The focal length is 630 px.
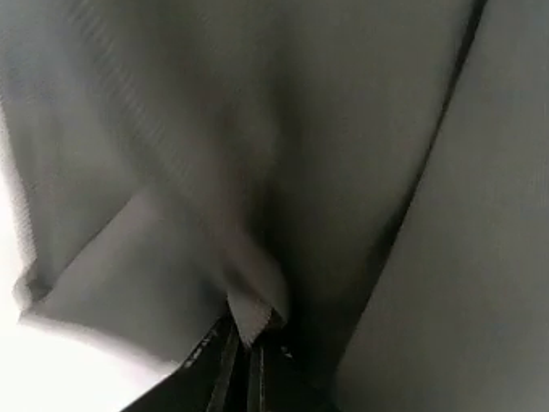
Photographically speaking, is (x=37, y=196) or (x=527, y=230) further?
(x=37, y=196)

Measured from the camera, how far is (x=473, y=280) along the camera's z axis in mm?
122

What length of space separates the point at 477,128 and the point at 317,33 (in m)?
0.032

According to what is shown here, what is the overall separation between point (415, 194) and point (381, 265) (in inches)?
0.72

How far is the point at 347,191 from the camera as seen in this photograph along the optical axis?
12.5 centimetres

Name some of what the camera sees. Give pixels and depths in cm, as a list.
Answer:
- clothing (486, 113): 10.9 cm

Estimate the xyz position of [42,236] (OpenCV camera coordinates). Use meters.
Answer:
(-0.062, 0.008, 0.169)

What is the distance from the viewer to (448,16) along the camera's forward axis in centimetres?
10.5

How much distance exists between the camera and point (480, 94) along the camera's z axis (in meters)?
0.108

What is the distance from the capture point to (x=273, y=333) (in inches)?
5.36

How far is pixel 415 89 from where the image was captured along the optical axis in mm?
112

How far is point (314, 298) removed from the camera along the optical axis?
0.141 m

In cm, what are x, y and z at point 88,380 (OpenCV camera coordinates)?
(-5.9, 5.5, 19.5)

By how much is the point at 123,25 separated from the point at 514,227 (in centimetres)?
8.0

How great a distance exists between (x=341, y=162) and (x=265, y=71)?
0.072ft

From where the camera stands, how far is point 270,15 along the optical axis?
0.369 feet
